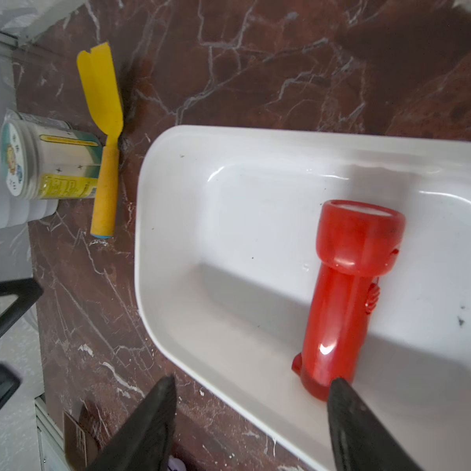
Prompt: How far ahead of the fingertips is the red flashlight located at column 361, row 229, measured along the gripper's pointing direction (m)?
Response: Looks like 0.067 m.

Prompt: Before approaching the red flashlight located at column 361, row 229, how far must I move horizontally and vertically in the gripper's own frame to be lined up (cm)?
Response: You'd move 6.0 cm to the right and 2.7 cm up.

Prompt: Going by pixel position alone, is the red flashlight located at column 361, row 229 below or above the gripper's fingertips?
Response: The red flashlight located at column 361, row 229 appears above the gripper's fingertips in the photo.

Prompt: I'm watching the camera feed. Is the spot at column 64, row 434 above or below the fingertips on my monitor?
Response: In the image, the spot at column 64, row 434 is below the fingertips.

